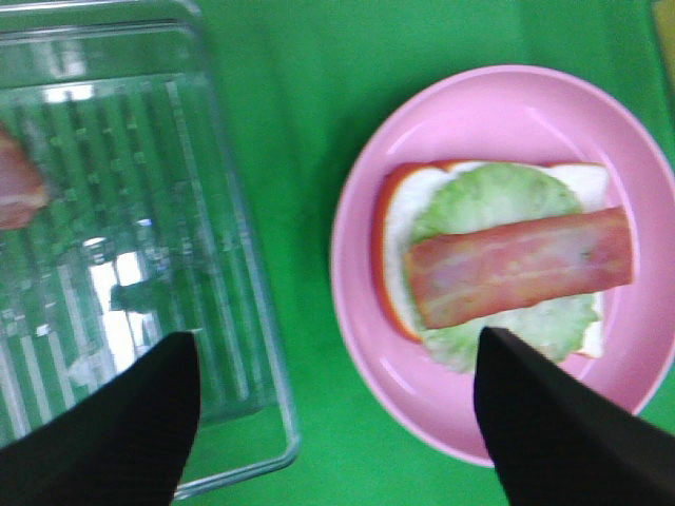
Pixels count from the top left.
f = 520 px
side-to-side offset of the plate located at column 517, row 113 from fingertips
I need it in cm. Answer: 10.2 right
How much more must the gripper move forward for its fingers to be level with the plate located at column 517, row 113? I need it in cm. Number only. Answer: 18.6
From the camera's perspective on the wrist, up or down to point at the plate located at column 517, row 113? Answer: up
